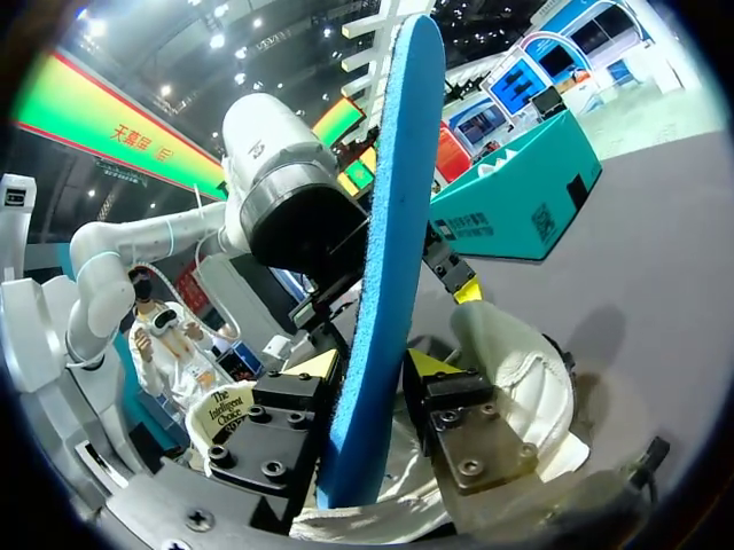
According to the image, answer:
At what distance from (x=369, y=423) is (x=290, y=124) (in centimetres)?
25.2

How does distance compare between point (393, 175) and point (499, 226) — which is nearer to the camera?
point (393, 175)

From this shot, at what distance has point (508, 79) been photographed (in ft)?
14.09

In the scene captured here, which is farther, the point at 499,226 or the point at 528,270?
the point at 499,226

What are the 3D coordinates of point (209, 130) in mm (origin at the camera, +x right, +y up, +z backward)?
(-4183, 3445, -4503)

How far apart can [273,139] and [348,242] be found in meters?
0.13

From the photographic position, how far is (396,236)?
0.246 feet

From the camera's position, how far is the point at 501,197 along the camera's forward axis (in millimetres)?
282

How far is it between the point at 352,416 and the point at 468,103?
8853mm

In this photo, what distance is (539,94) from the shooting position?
137.88 inches

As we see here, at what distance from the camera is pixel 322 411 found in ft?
0.25

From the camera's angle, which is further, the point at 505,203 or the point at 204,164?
the point at 204,164

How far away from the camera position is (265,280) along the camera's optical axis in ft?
16.75

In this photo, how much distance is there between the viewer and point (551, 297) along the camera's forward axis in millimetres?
215

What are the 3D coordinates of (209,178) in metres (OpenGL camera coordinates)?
(-4.637, 2.447, -5.487)

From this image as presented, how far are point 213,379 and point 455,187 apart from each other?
1284mm

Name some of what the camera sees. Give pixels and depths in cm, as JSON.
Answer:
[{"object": "blue underside", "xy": [390, 228], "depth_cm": 7.4}, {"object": "shoe", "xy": [516, 390], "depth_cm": 7.8}]

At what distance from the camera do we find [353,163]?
747.4 cm
